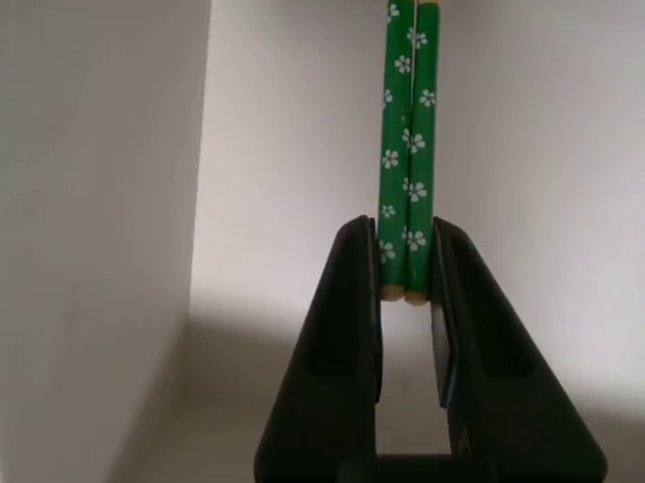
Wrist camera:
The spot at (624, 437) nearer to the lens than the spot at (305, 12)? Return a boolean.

false

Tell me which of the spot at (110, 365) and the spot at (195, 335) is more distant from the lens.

The spot at (195, 335) lies farther out.

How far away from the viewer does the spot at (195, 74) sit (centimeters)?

Estimated at 20.4 centimeters.

